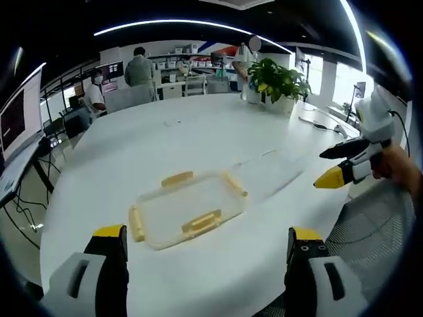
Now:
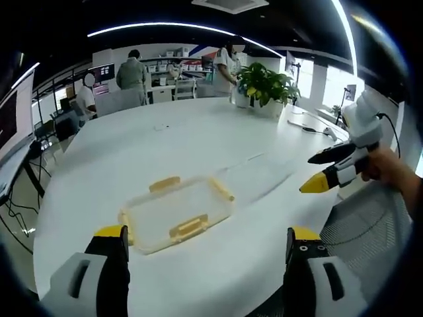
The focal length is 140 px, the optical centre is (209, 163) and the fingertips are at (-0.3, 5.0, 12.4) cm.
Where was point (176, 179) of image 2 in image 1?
[189, 174]
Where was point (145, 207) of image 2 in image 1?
[157, 202]
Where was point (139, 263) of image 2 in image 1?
[148, 259]
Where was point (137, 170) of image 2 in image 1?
[149, 166]
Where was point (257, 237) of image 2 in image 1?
[269, 234]
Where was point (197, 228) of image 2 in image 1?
[210, 223]
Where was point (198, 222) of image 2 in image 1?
[212, 217]
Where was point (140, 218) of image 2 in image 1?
[152, 213]
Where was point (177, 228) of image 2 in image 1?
[190, 224]
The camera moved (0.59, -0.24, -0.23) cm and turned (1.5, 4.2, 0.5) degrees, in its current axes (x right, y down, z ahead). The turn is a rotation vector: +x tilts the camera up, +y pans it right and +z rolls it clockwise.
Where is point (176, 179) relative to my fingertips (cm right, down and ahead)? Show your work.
In image 1: (189, 174)
Lens distortion: small
Corrected for the turn = (189, 174) rotated by (-1.5, -4.2, -0.5) degrees = (178, 178)
Disparity in x = 178 - 176 = 2 px, too small to triangulate
Depth by eye: about 24.9 cm
Right of the camera = (x - centre x) * depth / focal length = (176 - 209) * 24.9 / 140 = -5.9 cm
Down from the camera = (y - centre y) * depth / focal length = (179 - 163) * 24.9 / 140 = 2.8 cm
From the fingertips = (right, down, depth) - fingertips = (-5.9, 2.8, 24.9) - (-0.3, 5.0, 12.4) = (-5.6, -2.2, 12.5) cm
Between the fingers? no
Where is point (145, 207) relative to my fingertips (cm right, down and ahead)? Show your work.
In image 1: (157, 202)
Lens distortion: too large to triangulate
Depth by eye: about 22.4 cm
Right of the camera: about -11.5 cm
Down from the camera: about 7.9 cm
From the fingertips = (right, down, depth) - fingertips = (-11.5, 7.9, 22.4) - (-0.3, 5.0, 12.4) = (-11.2, 2.9, 10.0) cm
Between the fingers? no
